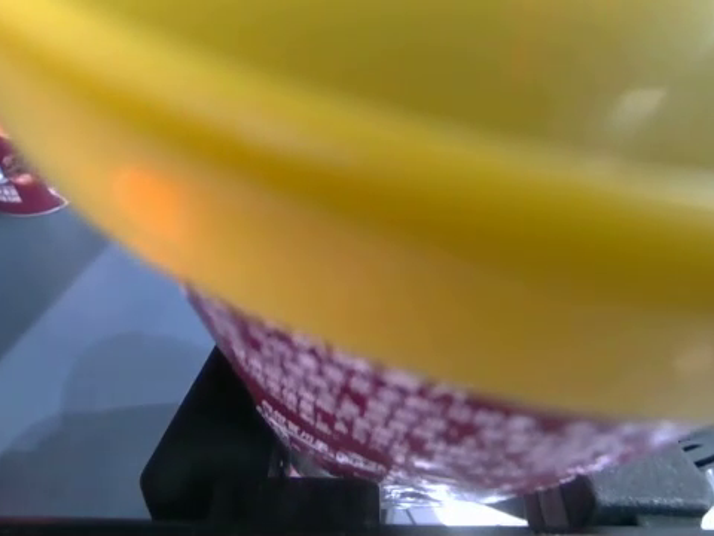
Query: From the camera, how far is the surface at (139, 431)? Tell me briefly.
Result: The surface at (139, 431) lies at roughly 26.0 cm from the camera.
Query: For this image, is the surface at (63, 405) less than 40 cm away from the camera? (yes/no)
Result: Yes.
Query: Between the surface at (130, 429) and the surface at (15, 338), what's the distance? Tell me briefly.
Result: The surface at (15, 338) lies at a distance from the surface at (130, 429) of about 9.0 cm.
